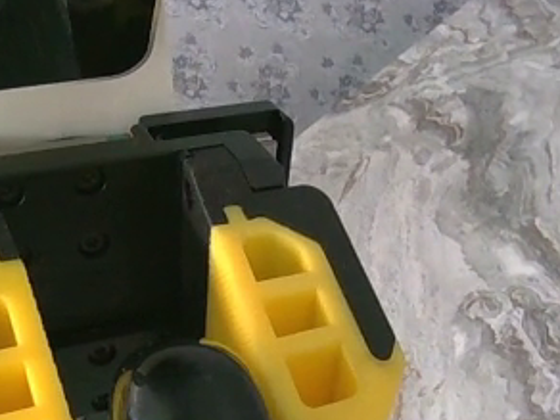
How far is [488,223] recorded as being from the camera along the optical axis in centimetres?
52.4

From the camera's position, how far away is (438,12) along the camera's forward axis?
0.79 metres

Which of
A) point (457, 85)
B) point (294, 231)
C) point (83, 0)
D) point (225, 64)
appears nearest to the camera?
point (83, 0)

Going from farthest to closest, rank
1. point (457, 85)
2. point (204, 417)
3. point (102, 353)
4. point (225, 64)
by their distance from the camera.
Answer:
point (225, 64) > point (457, 85) > point (102, 353) > point (204, 417)

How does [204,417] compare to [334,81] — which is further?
[334,81]

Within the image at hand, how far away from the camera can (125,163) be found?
14.6 cm

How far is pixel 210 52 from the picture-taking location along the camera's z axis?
0.73 metres

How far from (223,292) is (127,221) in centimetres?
3.0

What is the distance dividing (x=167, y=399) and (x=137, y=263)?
0.07 m

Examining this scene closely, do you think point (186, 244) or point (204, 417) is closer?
point (204, 417)

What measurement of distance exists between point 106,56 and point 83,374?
0.07 metres

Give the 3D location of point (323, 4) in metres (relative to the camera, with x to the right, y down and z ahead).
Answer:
(0.039, -0.196, 0.747)

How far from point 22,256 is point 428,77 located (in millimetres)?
577

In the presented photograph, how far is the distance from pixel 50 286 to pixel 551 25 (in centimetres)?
56.8

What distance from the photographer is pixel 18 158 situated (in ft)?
0.47

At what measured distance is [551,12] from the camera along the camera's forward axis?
0.64 m

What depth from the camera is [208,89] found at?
29.64 inches

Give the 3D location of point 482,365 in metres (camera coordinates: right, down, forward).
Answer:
(0.119, 0.093, 0.450)

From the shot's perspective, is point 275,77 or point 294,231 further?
point 275,77

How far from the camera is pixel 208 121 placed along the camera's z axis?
0.548ft

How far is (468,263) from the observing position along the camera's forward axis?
1.673 ft

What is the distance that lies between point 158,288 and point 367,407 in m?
0.06

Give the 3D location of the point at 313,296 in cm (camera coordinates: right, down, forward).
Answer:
(0.6, 1.5, 13.2)
